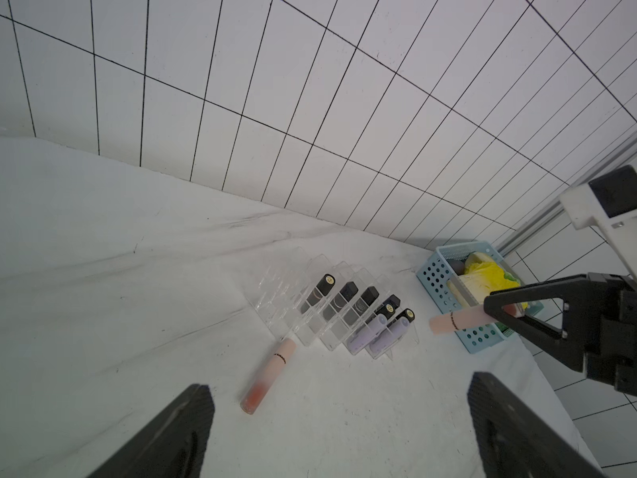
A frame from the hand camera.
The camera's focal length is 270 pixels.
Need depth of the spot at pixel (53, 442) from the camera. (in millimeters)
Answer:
About 223 millimetres
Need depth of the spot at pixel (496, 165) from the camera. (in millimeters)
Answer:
About 590 millimetres
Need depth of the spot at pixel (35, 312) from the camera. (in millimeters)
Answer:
About 270 millimetres
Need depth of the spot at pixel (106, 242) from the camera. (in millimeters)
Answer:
About 344 millimetres
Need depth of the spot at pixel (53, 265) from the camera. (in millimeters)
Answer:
About 301 millimetres
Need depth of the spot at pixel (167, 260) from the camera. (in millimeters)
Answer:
About 366 millimetres
